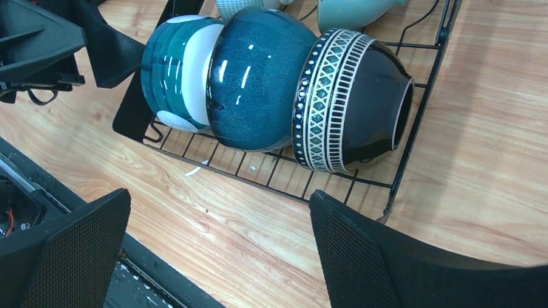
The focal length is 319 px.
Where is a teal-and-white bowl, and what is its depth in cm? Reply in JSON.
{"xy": [175, 71], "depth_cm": 26.8}
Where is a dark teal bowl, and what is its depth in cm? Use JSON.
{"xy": [256, 76], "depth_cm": 21.8}
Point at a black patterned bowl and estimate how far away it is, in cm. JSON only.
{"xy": [358, 98], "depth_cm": 19.8}
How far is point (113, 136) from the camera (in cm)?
45.6
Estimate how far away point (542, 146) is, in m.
0.236
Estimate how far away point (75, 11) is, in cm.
31.7
